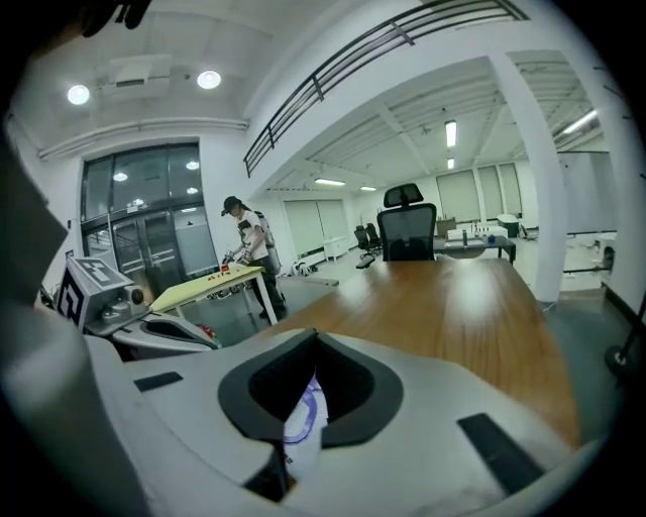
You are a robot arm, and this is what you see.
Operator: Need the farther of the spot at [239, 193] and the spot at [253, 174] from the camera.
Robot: spot at [239, 193]
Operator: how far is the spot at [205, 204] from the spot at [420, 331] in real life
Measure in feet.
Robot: 15.4
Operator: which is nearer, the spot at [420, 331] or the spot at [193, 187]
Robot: spot at [420, 331]
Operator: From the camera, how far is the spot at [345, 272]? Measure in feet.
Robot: 13.4
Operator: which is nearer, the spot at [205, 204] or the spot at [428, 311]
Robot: spot at [428, 311]
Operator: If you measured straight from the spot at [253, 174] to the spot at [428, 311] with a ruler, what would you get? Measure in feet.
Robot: 13.7
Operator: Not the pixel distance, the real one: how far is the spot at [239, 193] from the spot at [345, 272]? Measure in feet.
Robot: 12.2
